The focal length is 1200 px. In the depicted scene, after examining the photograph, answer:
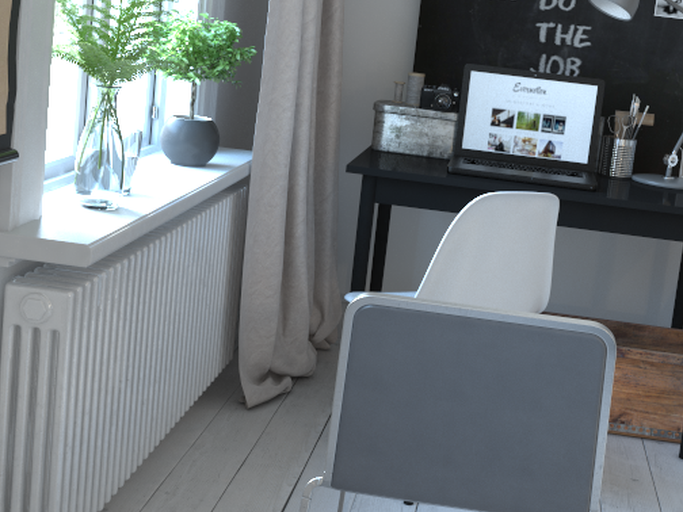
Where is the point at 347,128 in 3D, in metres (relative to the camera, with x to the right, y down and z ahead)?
(0.02, -0.45, 4.24)

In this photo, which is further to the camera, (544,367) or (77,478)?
(77,478)

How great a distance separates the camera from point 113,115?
8.17 feet

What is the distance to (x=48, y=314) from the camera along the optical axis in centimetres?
226

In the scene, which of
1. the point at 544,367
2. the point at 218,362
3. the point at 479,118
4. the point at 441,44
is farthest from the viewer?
the point at 441,44

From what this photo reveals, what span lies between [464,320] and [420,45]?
239 centimetres

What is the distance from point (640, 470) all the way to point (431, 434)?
1.68 meters

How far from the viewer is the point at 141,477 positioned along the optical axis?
3078mm

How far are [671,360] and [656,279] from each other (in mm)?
632

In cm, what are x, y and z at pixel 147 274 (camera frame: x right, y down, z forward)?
(-43, 4, 273)

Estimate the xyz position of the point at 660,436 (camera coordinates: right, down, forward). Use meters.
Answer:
(0.98, 0.56, 3.67)

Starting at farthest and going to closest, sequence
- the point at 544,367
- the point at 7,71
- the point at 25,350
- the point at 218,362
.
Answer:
1. the point at 218,362
2. the point at 25,350
3. the point at 7,71
4. the point at 544,367

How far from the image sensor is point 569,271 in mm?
4216

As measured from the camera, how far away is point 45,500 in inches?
94.1

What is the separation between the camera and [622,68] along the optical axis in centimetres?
399

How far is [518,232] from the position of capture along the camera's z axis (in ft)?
9.67

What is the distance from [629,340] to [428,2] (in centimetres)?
132

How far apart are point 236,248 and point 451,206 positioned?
644 millimetres

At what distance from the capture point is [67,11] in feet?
8.10

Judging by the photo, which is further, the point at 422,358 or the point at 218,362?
the point at 218,362

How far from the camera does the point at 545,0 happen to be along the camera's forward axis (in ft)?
13.1

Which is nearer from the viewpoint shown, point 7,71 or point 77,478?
point 7,71

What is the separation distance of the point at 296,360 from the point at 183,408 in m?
0.68
